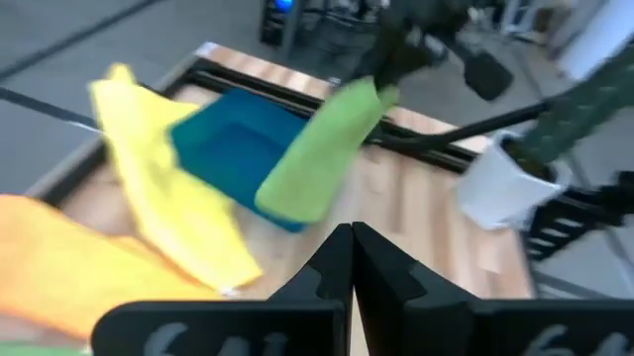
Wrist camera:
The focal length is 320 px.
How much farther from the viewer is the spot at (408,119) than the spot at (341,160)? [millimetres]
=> Roughly 459 mm.
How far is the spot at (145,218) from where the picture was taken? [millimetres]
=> Roughly 424 mm.
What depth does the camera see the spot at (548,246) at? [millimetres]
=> Roughly 791 mm.
